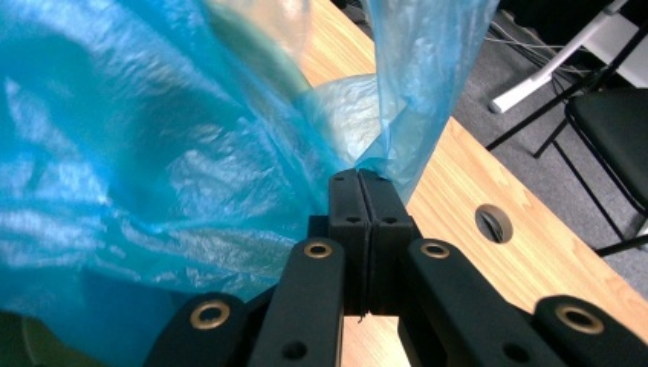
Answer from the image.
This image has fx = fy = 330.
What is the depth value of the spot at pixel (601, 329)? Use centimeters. 5.2
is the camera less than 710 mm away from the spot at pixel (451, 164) yes
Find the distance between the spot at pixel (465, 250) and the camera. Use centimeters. 36.1
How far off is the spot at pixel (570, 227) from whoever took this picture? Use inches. 48.7
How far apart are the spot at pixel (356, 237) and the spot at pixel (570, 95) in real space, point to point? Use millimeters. 1112
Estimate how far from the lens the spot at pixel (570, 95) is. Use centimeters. 92.0
